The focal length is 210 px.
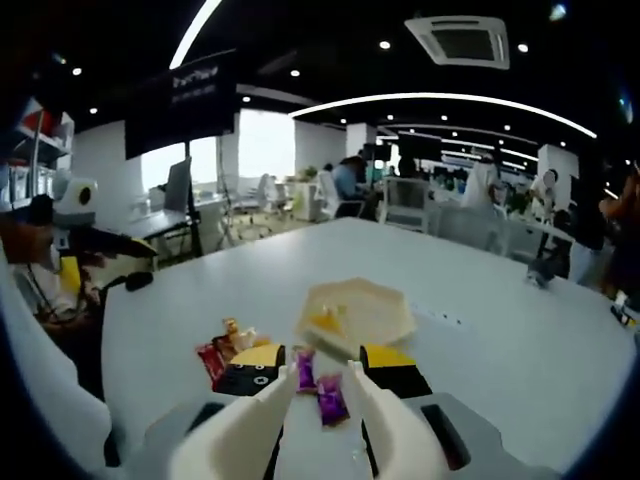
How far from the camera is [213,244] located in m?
2.252

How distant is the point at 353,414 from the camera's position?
0.202 m

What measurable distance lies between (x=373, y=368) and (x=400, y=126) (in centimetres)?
694.2

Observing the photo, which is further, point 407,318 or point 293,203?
point 293,203

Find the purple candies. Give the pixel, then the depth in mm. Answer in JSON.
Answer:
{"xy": [320, 385], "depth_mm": 233}

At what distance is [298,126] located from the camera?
5.327 metres

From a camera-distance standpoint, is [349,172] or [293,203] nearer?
[349,172]

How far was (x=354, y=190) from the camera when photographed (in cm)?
244.9

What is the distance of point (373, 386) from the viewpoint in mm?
67

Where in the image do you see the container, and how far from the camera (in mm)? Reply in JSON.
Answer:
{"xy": [357, 312], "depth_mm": 398}

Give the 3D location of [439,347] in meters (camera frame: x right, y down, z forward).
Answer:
(0.201, 0.174, 0.300)

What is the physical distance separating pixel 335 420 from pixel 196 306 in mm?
364

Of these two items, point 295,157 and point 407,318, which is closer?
point 407,318

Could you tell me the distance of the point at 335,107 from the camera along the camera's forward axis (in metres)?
4.891

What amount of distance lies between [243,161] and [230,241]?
10.424ft

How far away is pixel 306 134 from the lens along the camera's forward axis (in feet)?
18.249

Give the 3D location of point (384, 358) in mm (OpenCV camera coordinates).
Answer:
(30, 54, 91)

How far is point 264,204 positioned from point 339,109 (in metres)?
3.836

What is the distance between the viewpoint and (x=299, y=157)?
18.430 ft
